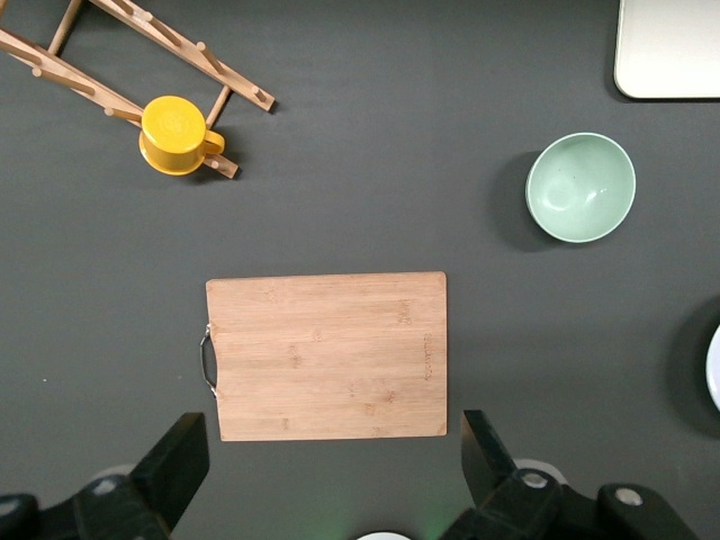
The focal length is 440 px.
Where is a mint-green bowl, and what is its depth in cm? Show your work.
Position in the image: (581, 180)
Endpoints: (581, 133), (581, 242)
Size in pixels = 242 - 133 = 109 px
True size: about 13.7 cm
Depth = focal length * true size / size in pixels = 440 * 13.7 / 109 = 55.3 cm
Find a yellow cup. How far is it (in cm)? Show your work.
Position in the image: (176, 140)
Endpoints: (147, 106), (199, 165)
Size in pixels = sqrt((199 - 147)^2 + (165 - 106)^2) = 79 px
True size: about 8.9 cm
Depth = focal length * true size / size in pixels = 440 * 8.9 / 79 = 49.6 cm
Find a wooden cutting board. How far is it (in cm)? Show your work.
Position in the image: (326, 357)
Endpoints: (216, 361), (446, 353)
Size in pixels = sqrt((446 - 216)^2 + (361 - 353)^2) = 230 px
True size: about 32.6 cm
Depth = focal length * true size / size in pixels = 440 * 32.6 / 230 = 62.4 cm
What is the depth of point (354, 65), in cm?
57.3
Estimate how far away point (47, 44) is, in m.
0.572
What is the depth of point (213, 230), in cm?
60.6
